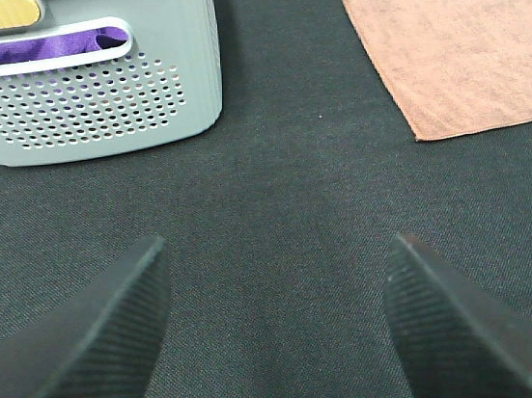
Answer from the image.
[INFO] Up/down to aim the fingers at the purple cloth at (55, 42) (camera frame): up
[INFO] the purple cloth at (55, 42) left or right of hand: left
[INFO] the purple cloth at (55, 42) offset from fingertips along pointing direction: 275 mm
